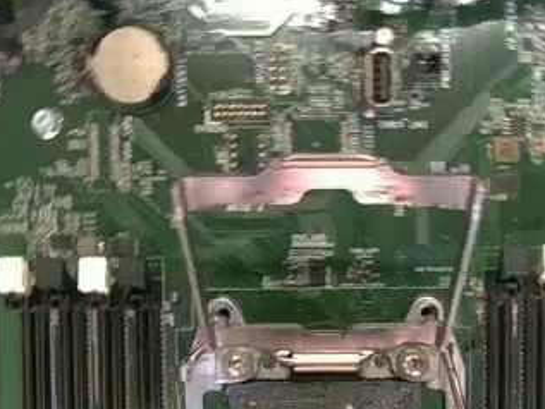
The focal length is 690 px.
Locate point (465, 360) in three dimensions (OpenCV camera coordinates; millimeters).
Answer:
(52, 42, 180)

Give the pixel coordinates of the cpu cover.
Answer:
(325, 191)

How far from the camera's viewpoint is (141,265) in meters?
0.17

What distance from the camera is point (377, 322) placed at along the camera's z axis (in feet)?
0.60

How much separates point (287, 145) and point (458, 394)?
0.08 meters

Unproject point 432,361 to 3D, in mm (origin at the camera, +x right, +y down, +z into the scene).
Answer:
(43, 42, 176)

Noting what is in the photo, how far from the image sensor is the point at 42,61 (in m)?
0.19

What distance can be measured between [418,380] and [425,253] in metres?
0.03

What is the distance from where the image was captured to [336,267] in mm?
184

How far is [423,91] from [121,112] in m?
0.08

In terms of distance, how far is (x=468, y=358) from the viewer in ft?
0.59

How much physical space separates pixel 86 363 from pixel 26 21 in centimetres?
8.9

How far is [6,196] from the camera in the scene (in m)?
0.19

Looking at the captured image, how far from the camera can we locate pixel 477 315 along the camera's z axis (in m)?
0.18

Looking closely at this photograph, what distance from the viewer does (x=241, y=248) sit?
0.609 ft
